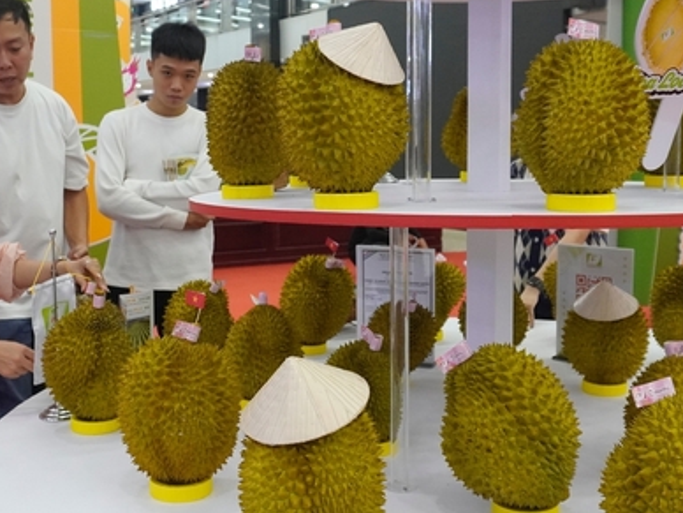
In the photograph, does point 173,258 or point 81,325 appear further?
point 173,258

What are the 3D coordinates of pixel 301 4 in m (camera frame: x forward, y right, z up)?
(13.67, -0.65, 4.21)

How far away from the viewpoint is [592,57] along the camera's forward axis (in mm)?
1138

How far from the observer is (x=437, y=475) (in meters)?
1.39

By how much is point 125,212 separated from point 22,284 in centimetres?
75

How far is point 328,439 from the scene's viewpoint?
1018 millimetres

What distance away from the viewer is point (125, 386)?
1.31 m

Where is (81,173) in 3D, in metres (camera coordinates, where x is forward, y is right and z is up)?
(2.88, -0.88, 0.28)

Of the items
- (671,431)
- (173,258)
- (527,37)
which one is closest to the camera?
(671,431)

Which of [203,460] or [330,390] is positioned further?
[203,460]

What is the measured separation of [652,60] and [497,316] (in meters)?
0.51

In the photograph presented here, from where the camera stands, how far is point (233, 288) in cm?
723

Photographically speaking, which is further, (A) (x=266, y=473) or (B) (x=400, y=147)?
(B) (x=400, y=147)

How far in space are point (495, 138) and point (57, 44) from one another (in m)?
2.60

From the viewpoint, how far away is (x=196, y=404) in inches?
49.5

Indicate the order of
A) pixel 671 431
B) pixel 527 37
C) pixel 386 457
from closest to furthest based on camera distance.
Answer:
1. pixel 671 431
2. pixel 386 457
3. pixel 527 37

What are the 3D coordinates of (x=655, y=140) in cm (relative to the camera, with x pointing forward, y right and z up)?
(140, 56, 21)

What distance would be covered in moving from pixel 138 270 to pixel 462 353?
1.86 m

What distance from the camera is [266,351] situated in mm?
1664

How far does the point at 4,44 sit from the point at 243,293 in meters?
4.62

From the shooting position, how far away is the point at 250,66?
4.92 feet

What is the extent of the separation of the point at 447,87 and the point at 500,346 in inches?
298

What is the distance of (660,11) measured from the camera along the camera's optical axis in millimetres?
1248
